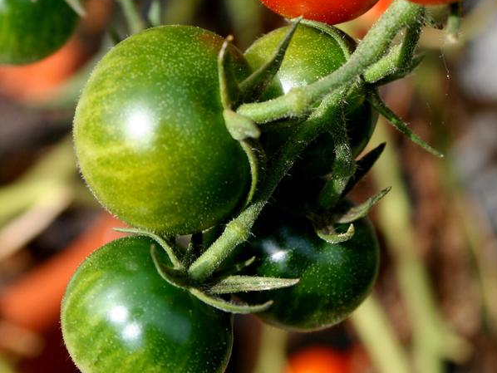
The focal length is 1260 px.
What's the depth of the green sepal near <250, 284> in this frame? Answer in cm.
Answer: 17.8
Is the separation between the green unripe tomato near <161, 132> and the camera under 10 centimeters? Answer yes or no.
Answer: no
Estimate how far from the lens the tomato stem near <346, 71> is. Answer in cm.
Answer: 17.0
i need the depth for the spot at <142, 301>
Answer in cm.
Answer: 18.2
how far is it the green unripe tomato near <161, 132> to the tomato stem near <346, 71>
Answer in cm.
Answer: 2.7
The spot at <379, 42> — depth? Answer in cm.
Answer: 17.0
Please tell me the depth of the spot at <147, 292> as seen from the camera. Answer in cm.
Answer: 18.2
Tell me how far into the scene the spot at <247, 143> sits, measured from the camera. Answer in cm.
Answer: 17.1
